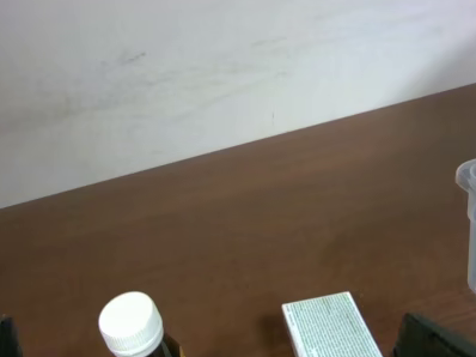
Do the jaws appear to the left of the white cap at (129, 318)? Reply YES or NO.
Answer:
NO
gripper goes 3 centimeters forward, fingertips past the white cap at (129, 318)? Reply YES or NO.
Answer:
NO
